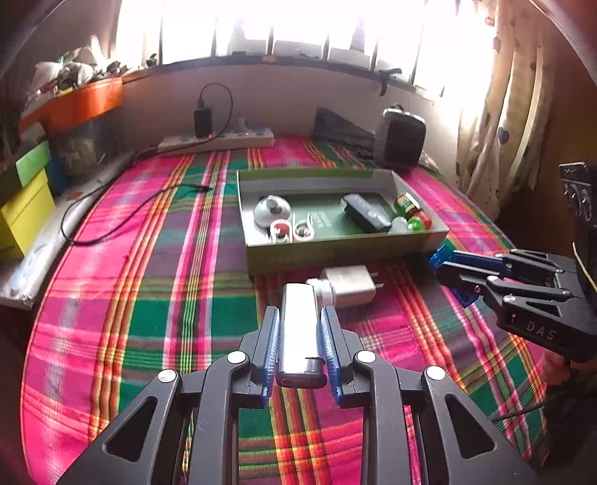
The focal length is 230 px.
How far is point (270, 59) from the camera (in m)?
0.408
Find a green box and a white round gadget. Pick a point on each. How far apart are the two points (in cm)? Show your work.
Green box: pixel (313, 191), depth ≈ 32.3 cm
White round gadget: pixel (272, 207), depth ≈ 24.9 cm
Difference in the image plane ≈ 6.5 cm
Depth difference = 32.3 - 24.9 = 7.4 cm
Straight-line distance = √(difference in the image plane² + depth difference²) = √(6.5² + 7.4²) = 9.8 cm
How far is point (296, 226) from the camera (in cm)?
24.1
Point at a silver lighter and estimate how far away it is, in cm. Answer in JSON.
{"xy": [299, 352], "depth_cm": 8.7}
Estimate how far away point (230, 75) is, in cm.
41.5
